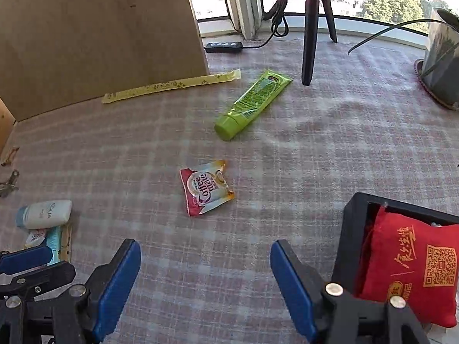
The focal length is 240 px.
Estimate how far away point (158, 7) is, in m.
0.27
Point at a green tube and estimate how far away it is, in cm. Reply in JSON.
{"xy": [252, 98], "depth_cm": 31.5}
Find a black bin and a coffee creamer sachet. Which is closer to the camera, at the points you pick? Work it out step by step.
Black bin: at (350, 243), depth: about 18.0 cm
Coffee creamer sachet: at (206, 187), depth: about 28.4 cm
Depths: 18.0 < 28.4
Answer: black bin
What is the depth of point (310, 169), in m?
0.27
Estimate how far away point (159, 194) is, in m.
0.30
